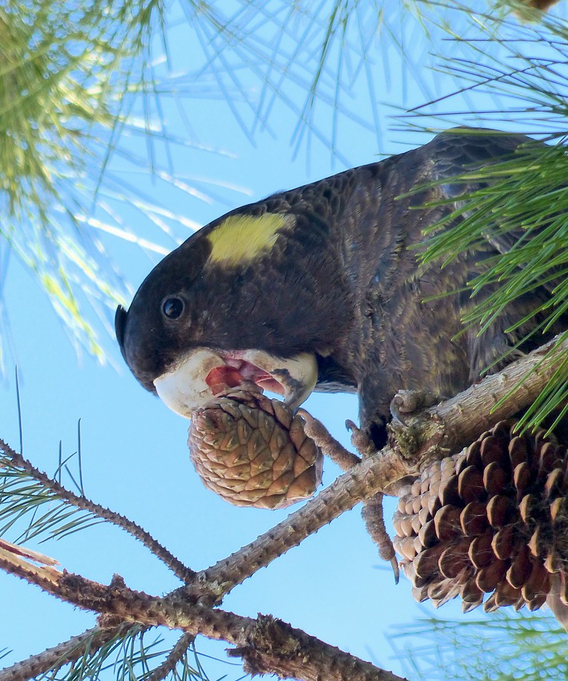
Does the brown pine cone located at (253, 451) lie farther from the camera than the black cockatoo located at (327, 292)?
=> No
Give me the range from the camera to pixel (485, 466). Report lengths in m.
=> 0.519m
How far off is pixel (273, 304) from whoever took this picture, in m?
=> 0.721m
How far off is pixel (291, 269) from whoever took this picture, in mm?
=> 721mm
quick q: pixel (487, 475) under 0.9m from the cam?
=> Yes
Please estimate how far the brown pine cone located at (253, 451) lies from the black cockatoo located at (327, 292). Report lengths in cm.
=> 15.2cm
